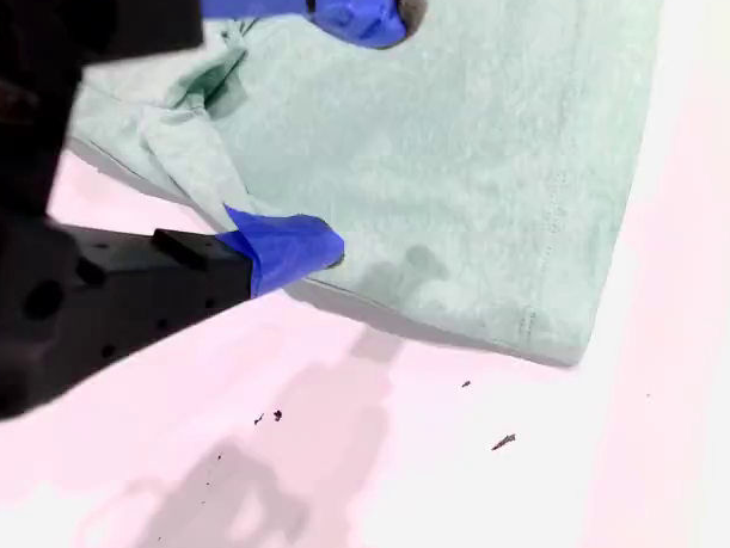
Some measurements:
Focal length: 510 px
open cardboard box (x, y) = Open cardboard box not visible.
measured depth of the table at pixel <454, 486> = 6 inches.
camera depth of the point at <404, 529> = 6 inches.
